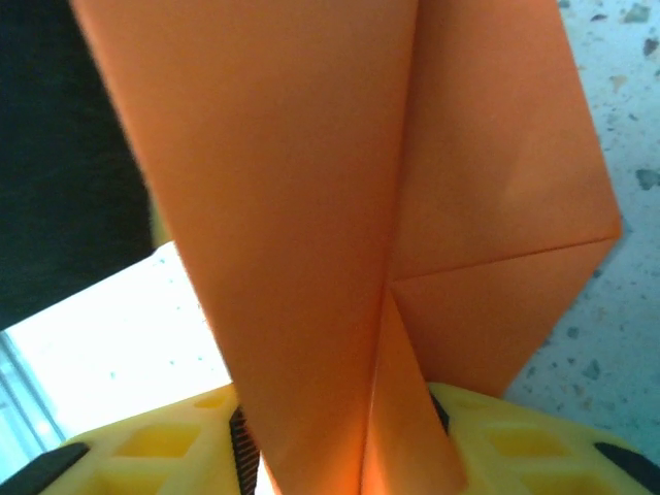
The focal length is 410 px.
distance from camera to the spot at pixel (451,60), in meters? 0.079 m
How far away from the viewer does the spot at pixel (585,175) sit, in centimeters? 7.2 cm
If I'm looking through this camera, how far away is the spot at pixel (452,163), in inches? 3.2 in
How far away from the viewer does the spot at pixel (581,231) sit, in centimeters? 7.3 cm
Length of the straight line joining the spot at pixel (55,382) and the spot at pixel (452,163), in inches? 9.4 in
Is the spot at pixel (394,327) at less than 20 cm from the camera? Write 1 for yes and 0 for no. 1
